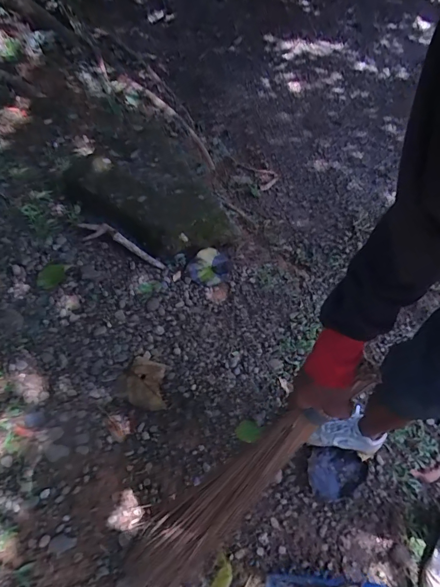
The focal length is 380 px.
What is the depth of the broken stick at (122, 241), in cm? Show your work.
Edge pixels: (85, 236), (165, 267)
True size ≈ 27.9 cm
Size in the image = sqrt((165 - 85)^2 + (267 - 236)^2) = 86 px
Distance from the camera = focal length * true size / size in the image = 380 * 27.9 / 86 = 123.3 cm
